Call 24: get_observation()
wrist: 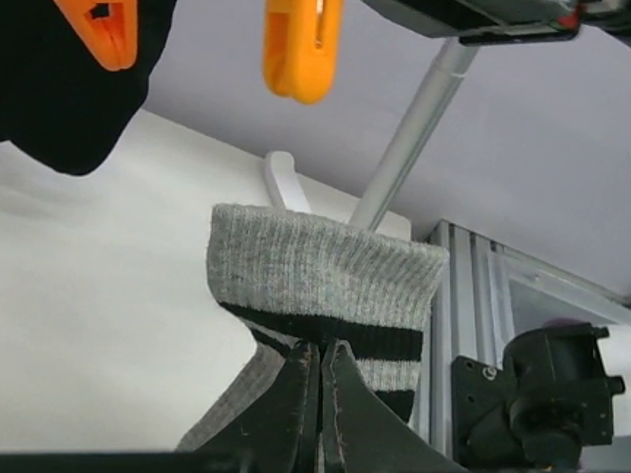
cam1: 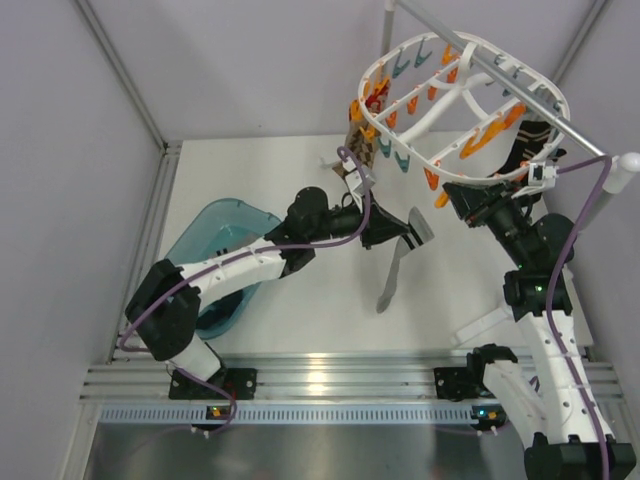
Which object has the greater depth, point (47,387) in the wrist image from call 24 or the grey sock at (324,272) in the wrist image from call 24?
Point (47,387) in the wrist image from call 24
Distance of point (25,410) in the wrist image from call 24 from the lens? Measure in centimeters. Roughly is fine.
About 37 centimetres
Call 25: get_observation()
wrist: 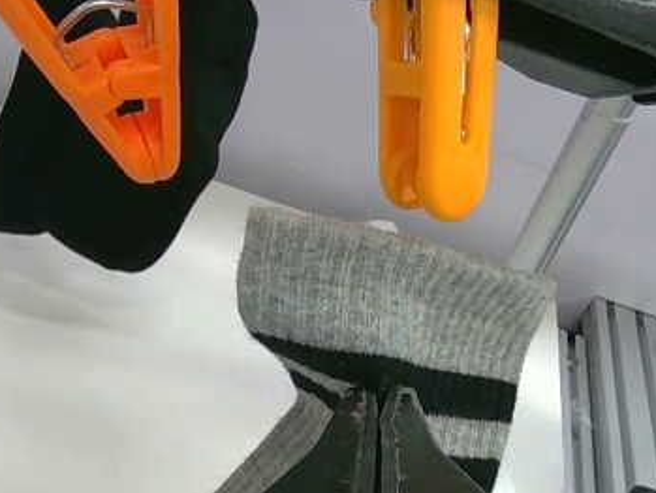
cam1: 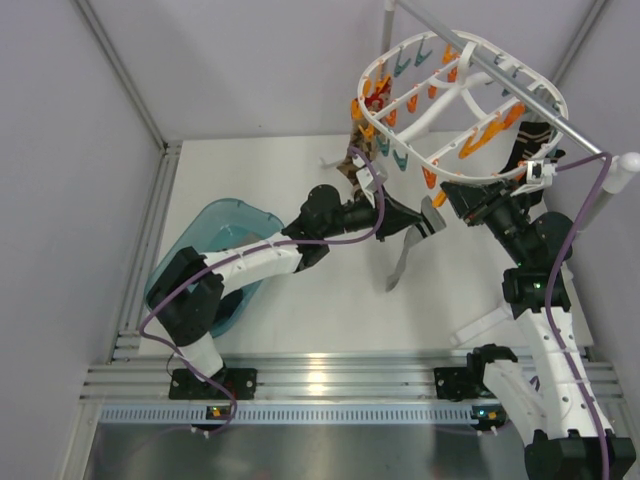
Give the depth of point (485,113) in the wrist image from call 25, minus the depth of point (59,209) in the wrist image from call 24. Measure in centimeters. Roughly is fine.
-37 centimetres
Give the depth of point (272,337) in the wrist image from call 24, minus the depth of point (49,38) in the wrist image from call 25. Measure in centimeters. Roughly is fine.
2 centimetres
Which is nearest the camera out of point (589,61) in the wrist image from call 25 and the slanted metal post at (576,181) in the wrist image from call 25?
Point (589,61) in the wrist image from call 25
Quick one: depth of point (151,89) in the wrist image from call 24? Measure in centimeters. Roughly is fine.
About 66 centimetres
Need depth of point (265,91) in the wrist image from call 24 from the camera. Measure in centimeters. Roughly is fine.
About 64 centimetres
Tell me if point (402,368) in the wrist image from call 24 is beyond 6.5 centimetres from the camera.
Yes
